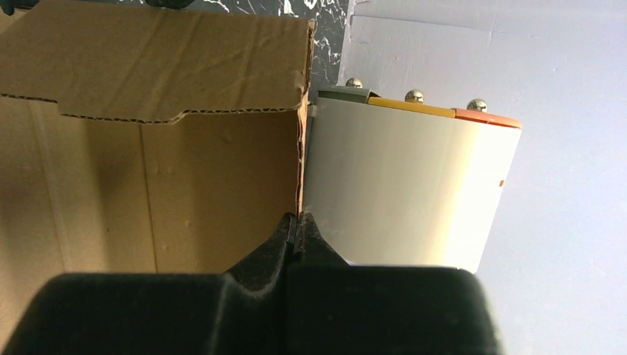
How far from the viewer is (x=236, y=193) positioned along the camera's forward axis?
17.8cm

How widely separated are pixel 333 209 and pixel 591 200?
459 mm

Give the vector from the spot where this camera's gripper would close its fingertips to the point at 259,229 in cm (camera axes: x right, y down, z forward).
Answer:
(-2.3, 1.0, 3.4)

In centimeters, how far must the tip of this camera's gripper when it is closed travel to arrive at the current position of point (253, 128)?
5.3

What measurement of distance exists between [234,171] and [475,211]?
248 millimetres

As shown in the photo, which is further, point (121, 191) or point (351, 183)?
point (351, 183)

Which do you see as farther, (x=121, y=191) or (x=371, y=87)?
(x=371, y=87)

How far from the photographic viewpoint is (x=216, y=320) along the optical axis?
0.031 metres

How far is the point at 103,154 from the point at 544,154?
0.605m

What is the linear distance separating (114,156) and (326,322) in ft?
0.502

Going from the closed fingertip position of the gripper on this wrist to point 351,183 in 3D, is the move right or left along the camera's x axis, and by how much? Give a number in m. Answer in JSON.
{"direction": "right", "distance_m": 0.046}

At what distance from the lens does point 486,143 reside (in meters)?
0.296

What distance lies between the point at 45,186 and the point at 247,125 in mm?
87

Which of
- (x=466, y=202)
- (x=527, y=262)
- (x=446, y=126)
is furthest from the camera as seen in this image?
(x=527, y=262)

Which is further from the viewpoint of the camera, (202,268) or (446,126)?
(446,126)

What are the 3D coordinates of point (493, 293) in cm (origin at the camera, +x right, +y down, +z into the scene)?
(33.2, 20.9, 58.7)

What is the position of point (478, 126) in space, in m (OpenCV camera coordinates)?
(0.149, -0.049, 0.288)

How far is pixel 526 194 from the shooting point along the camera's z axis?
1.770 feet

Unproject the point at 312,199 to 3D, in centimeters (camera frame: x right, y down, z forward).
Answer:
(-0.2, 2.1, 36.9)

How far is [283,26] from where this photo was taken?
0.107m

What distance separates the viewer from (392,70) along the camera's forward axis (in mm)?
562

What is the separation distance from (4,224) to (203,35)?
0.321 ft

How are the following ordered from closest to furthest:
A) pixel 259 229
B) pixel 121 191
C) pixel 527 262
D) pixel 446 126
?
pixel 121 191 → pixel 259 229 → pixel 446 126 → pixel 527 262

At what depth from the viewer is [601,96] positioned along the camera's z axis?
1.581 feet

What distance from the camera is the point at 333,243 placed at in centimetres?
35.0

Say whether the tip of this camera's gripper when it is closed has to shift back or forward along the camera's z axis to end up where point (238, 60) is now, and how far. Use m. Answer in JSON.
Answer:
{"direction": "back", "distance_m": 0.051}

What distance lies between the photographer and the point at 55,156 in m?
0.123
